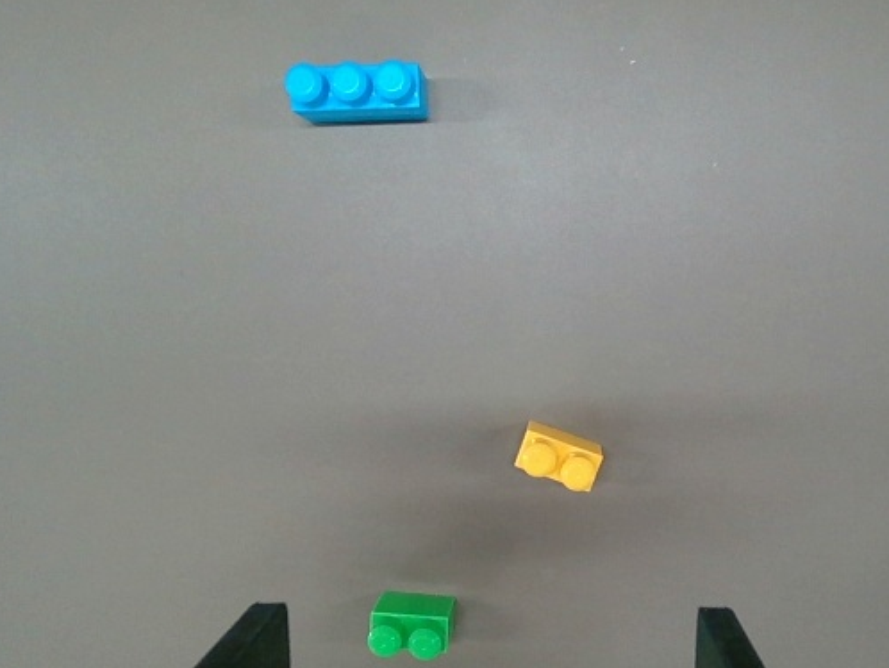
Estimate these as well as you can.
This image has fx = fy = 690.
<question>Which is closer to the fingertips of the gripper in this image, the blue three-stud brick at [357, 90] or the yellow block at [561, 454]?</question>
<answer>the yellow block</answer>
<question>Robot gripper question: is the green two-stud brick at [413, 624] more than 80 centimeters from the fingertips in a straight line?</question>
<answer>no</answer>
